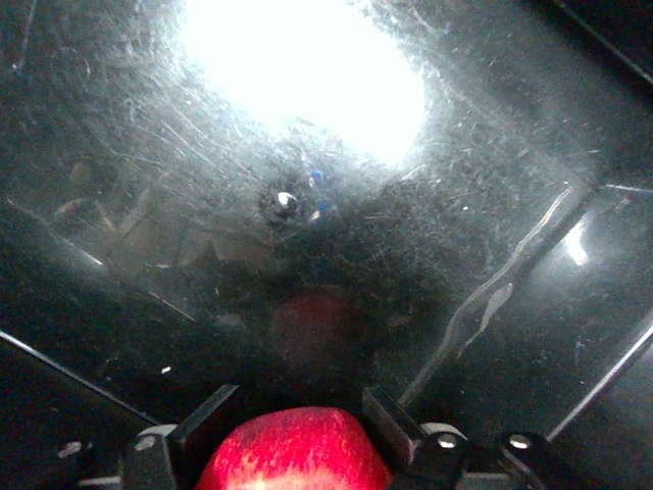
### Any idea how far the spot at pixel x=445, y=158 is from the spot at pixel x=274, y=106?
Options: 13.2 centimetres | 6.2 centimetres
6.2 centimetres

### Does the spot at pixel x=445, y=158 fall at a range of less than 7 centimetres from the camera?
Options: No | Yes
No

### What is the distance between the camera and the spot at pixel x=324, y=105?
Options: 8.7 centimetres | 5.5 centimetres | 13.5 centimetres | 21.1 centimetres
13.5 centimetres

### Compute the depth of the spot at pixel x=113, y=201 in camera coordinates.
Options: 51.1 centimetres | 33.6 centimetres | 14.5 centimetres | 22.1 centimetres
14.5 centimetres

